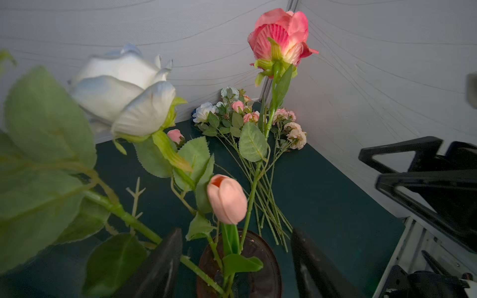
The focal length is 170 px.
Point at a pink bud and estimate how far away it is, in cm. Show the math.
Pixel: (227, 198)
Edges: (211, 205), (243, 192)
Span in the image = √((243 − 211)² + (205 − 192)²) = 35 px
True span ≈ 3.0 cm
Distance = focal length × true span ÷ span in the image = 170 × 3.0 ÷ 35 = 14.6 cm
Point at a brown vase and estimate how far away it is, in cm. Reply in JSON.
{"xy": [260, 283], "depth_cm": 20.6}
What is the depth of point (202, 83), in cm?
63.7
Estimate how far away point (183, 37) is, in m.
0.495
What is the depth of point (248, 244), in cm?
22.8
